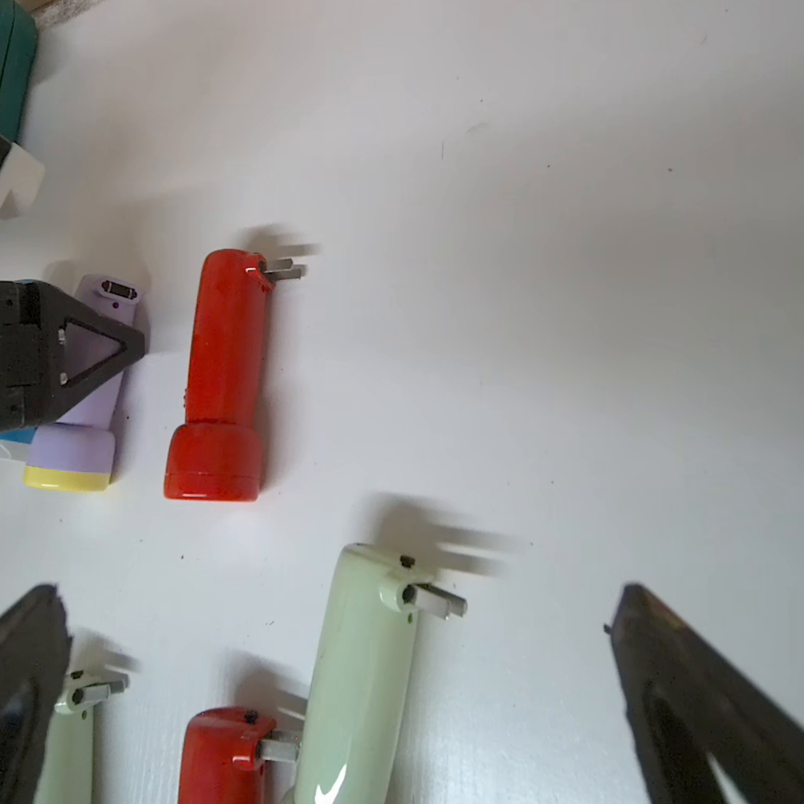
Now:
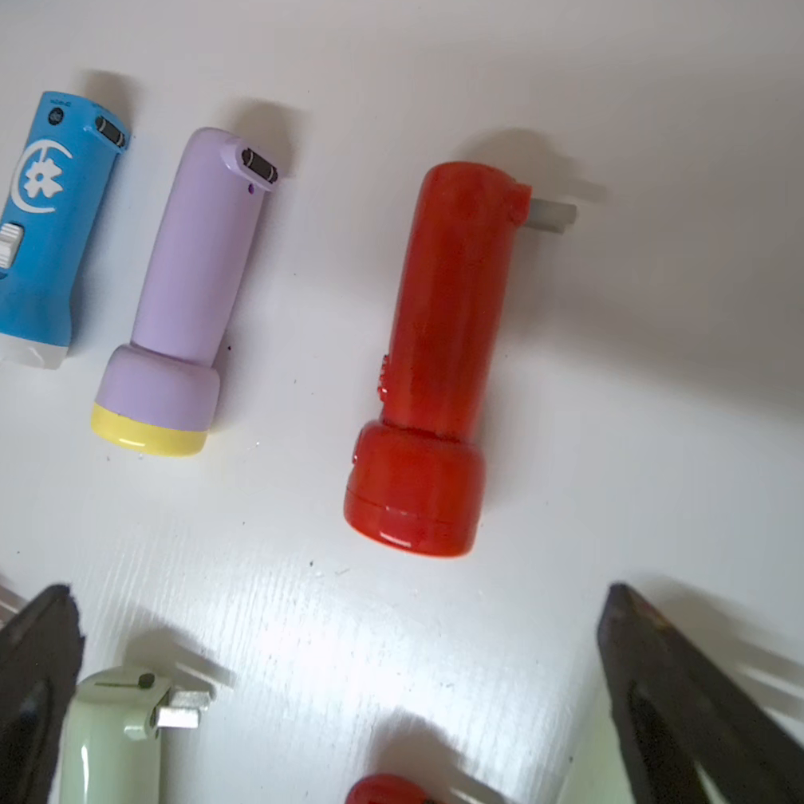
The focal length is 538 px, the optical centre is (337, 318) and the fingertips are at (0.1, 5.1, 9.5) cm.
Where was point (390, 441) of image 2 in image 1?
[189, 430]
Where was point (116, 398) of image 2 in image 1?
[37, 456]
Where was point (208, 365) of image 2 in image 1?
[104, 428]
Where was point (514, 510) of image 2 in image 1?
[294, 472]
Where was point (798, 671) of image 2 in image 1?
[477, 537]
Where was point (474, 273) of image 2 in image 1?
[233, 313]
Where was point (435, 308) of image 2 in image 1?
[210, 340]
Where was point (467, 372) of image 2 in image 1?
[236, 376]
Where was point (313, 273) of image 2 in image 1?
[162, 349]
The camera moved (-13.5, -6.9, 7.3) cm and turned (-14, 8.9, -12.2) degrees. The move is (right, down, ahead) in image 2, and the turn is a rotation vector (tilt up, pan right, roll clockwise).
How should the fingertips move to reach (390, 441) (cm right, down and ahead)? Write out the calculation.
Same point in image 1: (189, 430)
Lens distortion: small
Corrected for the turn = (189, 430) rotated by (14, -8.9, 12.2) degrees = (90, 256)
Parallax in x = 90 - 390 = -300 px
Pixels from centre = 90 - 337 = -247 px
Depth = (focal length × move right - pixels from centre × move ahead) / parallax = (538 × (-13.5) - (-247) × 7.3) / (-300) = (-7263 - (-1803.1)) / (-300) = -5459.9 / (-300) = 18.2 cm
Right of the camera ≈ 1.8 cm
Down from the camera ≈ 3.9 cm
From the fingertips = (right, down, depth) - fingertips = (1.8, 3.9, 18.2) - (0.1, 5.1, 9.5) = (1.7, -1.2, 8.7) cm
Is that point where the fingertips would close? no
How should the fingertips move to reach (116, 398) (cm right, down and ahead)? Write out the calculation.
Same point in image 1: (37, 456)
Lens distortion: small
Corrected for the turn = (37, 456) rotated by (14, -8.9, 12.2) degrees = (-87, 249)
Parallax in x = -87 - 116 = -203 px
Pixels from centre = -87 - 337 = -424 px
Depth = (focal length × move right - pixels from centre × move ahead) / parallax = (538 × (-13.5) - (-424) × 7.3) / (-203) = (-7263 - (-3095.2)) / (-203) = -4167.8 / (-203) = 20.5 cm
Right of the camera ≈ -8.5 cm
Down from the camera ≈ 2.9 cm
From the fingertips = (right, down, depth) - fingertips = (-8.5, 2.9, 20.5) - (0.1, 5.1, 9.5) = (-8.6, -2.2, 11.0) cm
Is that point where the fingertips would close? no
